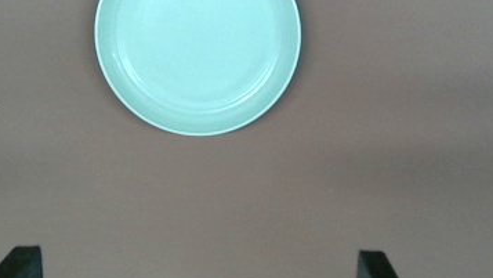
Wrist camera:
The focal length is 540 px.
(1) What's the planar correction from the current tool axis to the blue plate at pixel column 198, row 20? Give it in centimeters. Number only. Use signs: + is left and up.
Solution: [2.7, 6.3]
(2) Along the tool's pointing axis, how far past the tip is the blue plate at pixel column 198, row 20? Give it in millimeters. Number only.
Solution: 378
